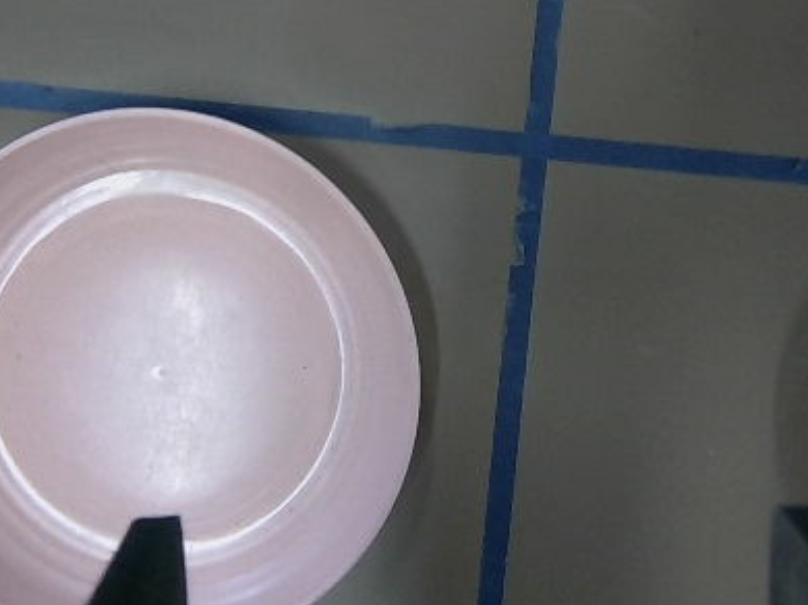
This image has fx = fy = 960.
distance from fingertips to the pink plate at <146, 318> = 246 millimetres
